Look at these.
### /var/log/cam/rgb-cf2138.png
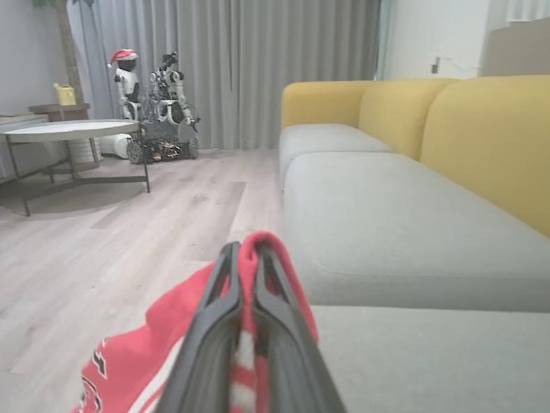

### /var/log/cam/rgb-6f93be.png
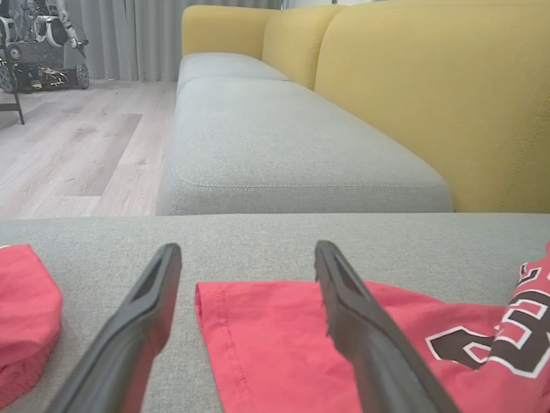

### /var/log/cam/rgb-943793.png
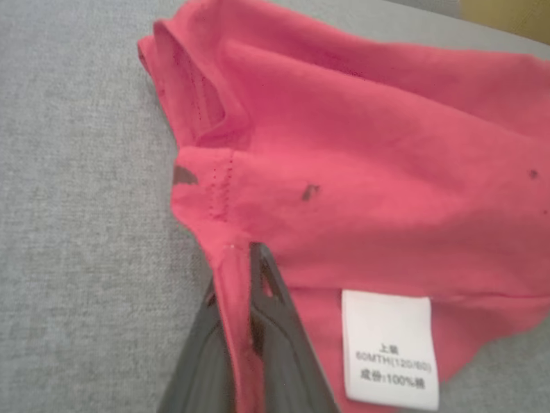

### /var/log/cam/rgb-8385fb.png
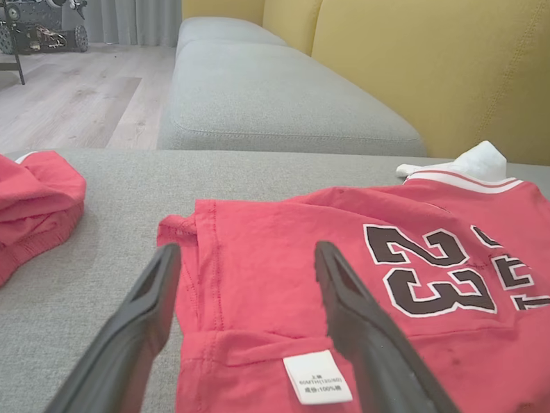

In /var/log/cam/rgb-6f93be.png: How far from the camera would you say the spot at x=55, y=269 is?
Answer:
0.28 metres.
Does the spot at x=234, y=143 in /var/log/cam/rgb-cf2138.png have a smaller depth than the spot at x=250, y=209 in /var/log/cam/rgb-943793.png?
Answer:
No.
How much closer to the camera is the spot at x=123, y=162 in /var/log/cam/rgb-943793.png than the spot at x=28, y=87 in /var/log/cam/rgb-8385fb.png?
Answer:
1.70 metres.
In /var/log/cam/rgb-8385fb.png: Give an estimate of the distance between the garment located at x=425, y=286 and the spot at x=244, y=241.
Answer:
0.14 metres.
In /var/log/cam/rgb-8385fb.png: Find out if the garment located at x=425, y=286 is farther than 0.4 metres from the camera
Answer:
No.
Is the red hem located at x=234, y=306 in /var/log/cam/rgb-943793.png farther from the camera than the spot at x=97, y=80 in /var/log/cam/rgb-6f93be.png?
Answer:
No.
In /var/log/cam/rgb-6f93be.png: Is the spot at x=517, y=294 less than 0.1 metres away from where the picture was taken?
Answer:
No.
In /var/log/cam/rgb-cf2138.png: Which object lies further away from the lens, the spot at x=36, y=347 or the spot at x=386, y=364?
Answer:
The spot at x=36, y=347.
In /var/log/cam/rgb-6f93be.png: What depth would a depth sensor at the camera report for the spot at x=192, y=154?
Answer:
0.64 metres.
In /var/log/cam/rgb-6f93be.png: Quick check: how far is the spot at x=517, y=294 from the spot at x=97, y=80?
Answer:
3.82 metres.
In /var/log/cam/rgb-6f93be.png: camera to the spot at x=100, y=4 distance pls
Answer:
3.05 metres.
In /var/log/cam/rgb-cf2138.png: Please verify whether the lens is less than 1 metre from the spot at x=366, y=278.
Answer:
Yes.
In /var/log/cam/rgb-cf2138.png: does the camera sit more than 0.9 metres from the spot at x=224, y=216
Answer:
Yes.
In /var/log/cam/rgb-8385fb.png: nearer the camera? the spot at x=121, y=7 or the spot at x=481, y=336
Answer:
The spot at x=481, y=336.
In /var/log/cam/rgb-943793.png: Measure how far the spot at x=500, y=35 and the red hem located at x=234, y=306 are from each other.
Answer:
0.41 metres.
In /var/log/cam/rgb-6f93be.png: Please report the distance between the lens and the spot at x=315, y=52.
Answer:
1.59 metres.
